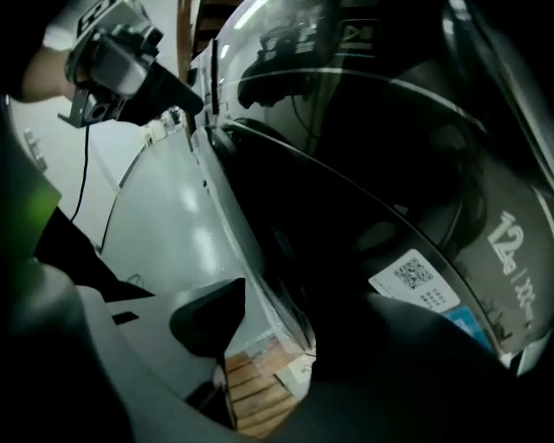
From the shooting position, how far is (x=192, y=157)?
1.607 m

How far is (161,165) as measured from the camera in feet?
4.895

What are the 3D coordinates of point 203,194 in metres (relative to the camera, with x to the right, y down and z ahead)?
(-0.677, -0.219, 1.085)

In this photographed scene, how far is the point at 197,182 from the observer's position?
3.956 feet

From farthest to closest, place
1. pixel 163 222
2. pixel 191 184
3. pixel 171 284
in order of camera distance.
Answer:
pixel 191 184
pixel 163 222
pixel 171 284

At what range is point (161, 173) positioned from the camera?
1344mm

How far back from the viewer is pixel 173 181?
1.216 meters

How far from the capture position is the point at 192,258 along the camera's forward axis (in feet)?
2.325

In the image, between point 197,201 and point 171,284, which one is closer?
point 171,284

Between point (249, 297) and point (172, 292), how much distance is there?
45.7 centimetres

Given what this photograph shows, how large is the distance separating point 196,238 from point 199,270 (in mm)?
235

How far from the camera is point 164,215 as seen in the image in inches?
35.28

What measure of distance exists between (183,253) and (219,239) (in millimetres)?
254

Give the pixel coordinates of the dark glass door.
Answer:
(363,199)

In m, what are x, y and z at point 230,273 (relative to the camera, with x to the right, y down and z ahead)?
(-0.266, 0.308, 0.673)

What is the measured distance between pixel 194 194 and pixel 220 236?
1.916 ft

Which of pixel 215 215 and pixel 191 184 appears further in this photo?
pixel 191 184

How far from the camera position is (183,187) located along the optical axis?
114.5 cm
